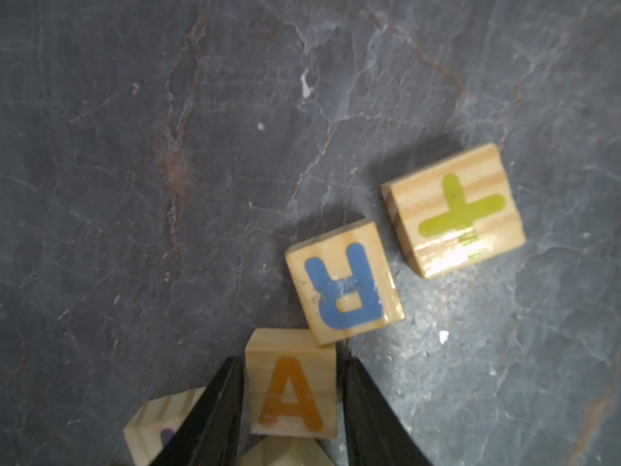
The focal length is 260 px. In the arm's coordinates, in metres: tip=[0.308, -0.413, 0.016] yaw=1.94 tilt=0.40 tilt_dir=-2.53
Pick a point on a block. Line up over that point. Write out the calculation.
Block: pixel (289, 387)
Going straight down, the gripper lands at: (290, 374)
Error right in the image ≈ 0.001 m
Error up in the image ≈ 0.002 m
Image right, in the arm's axes = (cos(yaw), sin(yaw)) = (cos(1.94), sin(1.94)) = (-0.361, 0.933)
Image up, in the arm's axes = (-sin(yaw), cos(yaw)) = (-0.933, -0.361)
Move = error right · image right + error up · image up = 0.001 · (-0.361, 0.933) + 0.002 · (-0.933, -0.361) = (-0.002, 0.000) m
Target = tip + move = (0.308, -0.413) + (-0.002, 0.000) = (0.306, -0.413) m
Length of the move = √((-0.002)² + 0.000²) = 0.002 m
Lined up before the move (within 0.02 m)? 0.002 < 0.02, so yes
